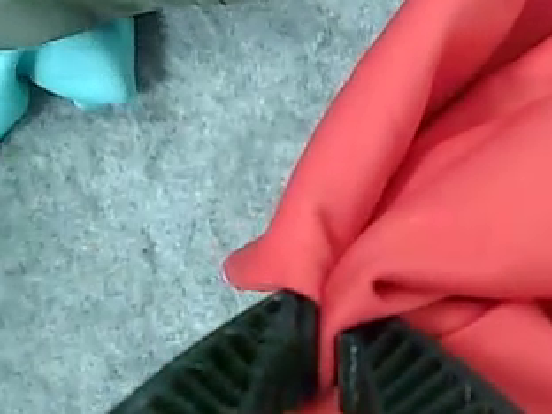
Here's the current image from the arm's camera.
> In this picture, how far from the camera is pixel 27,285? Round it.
28 centimetres.
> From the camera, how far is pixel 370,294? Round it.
14 centimetres.
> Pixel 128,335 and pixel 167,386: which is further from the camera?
Pixel 128,335.
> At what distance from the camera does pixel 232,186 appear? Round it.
27 centimetres.
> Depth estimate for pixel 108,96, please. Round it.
26 centimetres.
